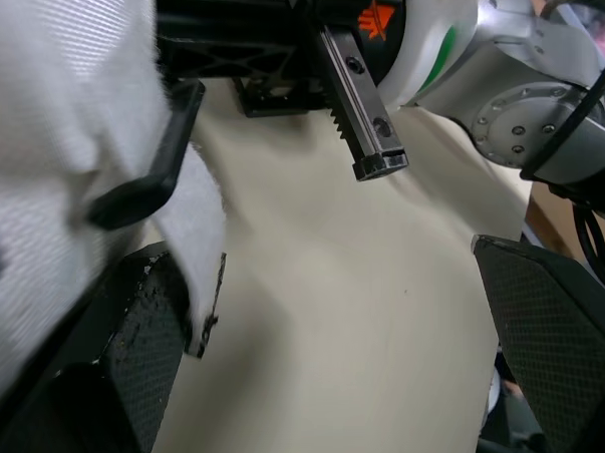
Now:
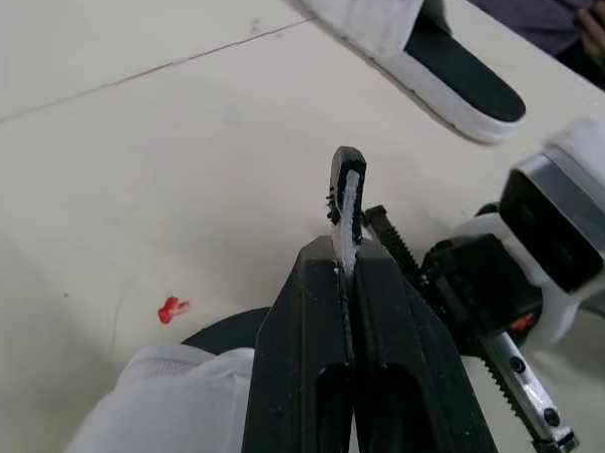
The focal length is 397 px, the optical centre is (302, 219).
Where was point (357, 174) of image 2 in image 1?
moved
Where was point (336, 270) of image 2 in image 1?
on the gripper
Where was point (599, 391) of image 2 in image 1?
[448, 213]
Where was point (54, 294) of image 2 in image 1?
out of view
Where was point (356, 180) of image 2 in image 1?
moved
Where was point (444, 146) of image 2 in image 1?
out of view
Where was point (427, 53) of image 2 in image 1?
out of view
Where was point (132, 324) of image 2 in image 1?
out of view
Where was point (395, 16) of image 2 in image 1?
out of view
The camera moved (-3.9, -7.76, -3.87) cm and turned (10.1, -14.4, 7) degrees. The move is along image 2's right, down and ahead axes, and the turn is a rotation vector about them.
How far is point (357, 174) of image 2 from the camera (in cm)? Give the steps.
Match in image 1: it moved, so can't triangulate
Depth ≈ 8.5 cm
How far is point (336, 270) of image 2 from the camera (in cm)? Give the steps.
Match in image 1: it moves with the camera, so can't triangulate
Depth ≈ 7.5 cm
